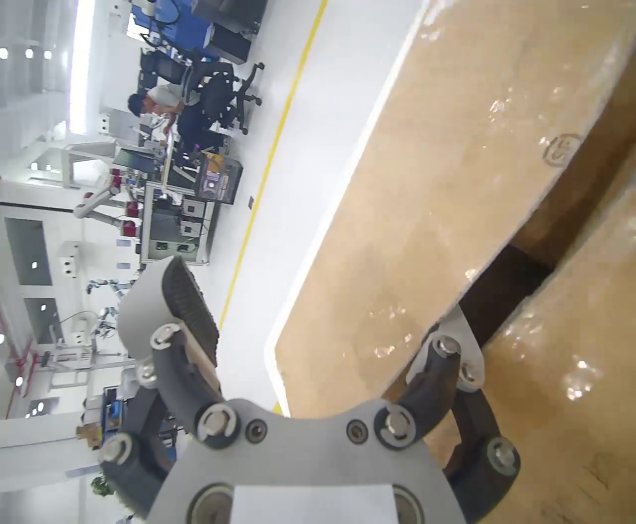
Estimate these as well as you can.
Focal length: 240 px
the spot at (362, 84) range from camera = 122 centimetres
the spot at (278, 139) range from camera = 193 centimetres
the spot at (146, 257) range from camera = 306 centimetres
